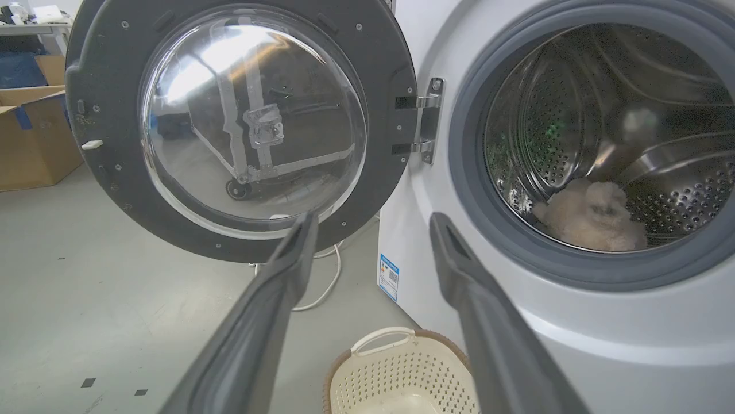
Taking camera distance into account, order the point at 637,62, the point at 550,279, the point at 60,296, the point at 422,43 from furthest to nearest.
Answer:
the point at 60,296, the point at 637,62, the point at 422,43, the point at 550,279

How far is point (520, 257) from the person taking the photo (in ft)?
1.357

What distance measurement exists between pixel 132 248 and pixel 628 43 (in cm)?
142.6

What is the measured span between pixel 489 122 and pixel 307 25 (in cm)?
29.6

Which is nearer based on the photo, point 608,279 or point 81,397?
point 608,279

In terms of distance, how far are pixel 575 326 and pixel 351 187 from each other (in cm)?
35.7

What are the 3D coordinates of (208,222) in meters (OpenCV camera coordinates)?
(-0.209, 0.024, 0.373)

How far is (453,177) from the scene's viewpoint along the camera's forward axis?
47.2cm

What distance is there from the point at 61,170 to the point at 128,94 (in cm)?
160.9

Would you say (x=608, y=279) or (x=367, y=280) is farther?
(x=367, y=280)

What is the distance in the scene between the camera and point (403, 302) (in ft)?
2.210

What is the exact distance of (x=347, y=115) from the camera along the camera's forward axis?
354 mm

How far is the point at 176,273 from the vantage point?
827 millimetres

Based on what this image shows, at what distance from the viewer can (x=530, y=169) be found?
27.93 inches

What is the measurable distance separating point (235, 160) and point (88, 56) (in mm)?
194

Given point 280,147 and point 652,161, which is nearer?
point 280,147

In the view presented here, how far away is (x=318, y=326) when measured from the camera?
2.240 feet

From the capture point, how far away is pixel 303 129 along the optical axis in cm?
36.0

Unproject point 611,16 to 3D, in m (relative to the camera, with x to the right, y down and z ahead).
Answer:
(0.242, -0.185, 0.258)

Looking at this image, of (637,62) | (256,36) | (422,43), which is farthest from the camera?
(637,62)

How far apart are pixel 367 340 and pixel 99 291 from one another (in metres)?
0.800

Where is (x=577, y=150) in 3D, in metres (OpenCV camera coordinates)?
(0.492, -0.125, 0.632)

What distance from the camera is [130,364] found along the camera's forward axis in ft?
1.908
